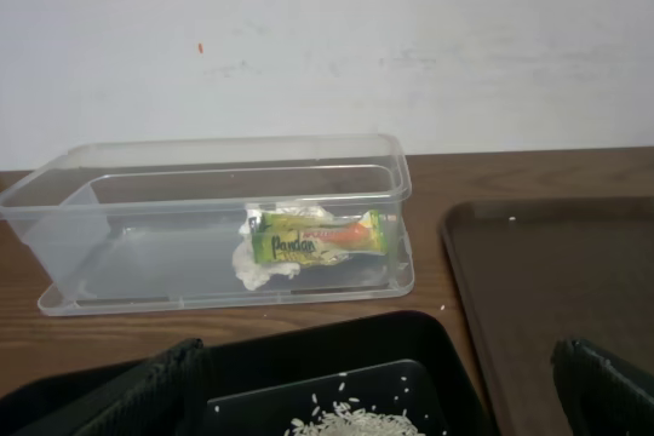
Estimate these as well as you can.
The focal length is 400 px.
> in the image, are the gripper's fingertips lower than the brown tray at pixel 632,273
yes
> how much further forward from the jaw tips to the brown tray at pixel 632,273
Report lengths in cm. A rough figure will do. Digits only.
24
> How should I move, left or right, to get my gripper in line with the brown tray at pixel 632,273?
right
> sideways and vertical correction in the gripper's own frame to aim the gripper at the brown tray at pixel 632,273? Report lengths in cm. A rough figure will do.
24 to the right, 14 down
